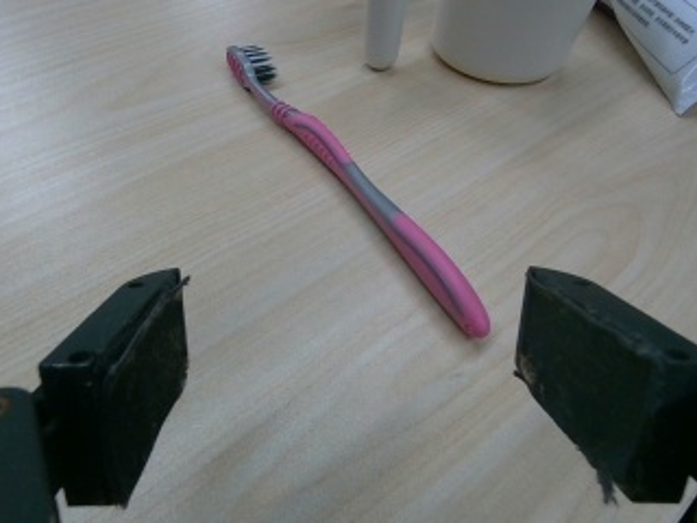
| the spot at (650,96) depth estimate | 24.4 centimetres |
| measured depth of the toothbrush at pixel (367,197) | 17.4 centimetres |
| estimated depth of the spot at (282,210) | 17.6 centimetres |
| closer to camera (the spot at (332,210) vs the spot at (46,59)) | the spot at (332,210) |
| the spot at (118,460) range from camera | 6.6 centimetres |
